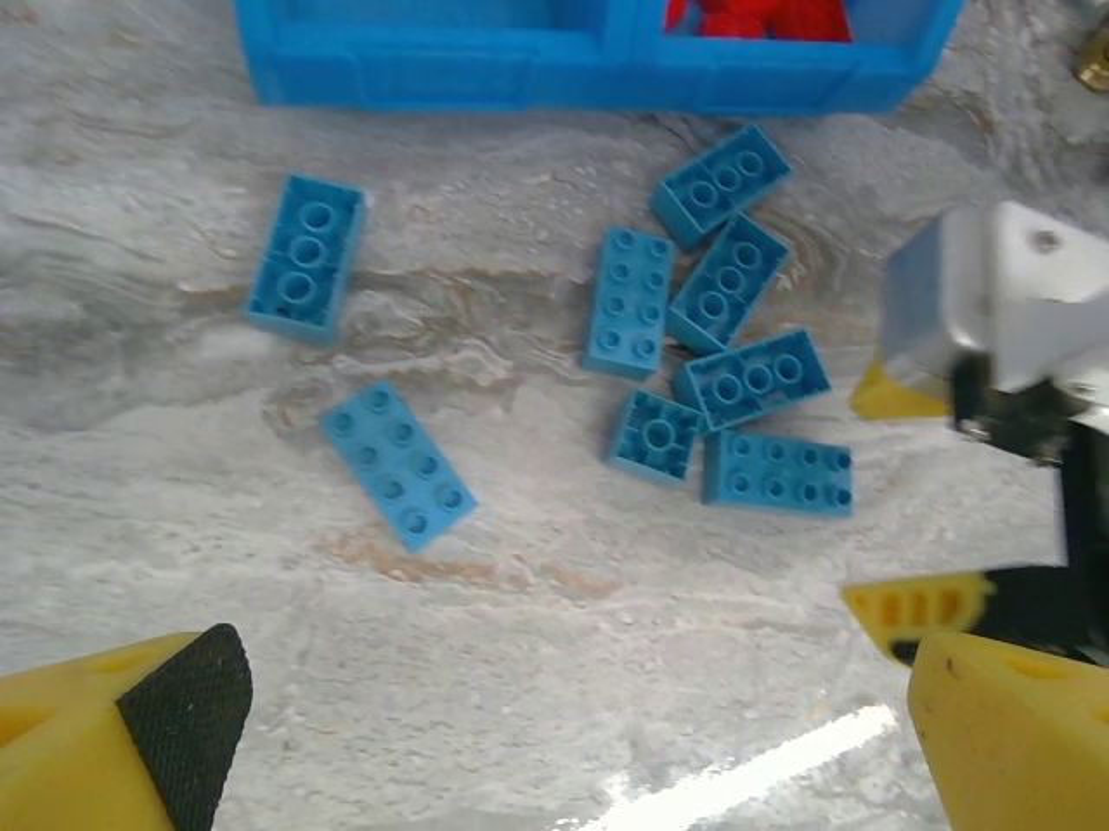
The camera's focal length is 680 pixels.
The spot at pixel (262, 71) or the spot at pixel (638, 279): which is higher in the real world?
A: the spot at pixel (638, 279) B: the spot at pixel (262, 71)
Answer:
B
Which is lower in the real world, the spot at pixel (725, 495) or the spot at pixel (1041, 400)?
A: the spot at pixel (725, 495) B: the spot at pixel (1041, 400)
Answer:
A
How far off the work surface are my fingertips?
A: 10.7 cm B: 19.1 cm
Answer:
B
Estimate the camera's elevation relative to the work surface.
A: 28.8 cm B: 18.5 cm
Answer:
A
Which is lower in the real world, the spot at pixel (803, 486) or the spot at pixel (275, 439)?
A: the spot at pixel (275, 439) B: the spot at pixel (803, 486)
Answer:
A
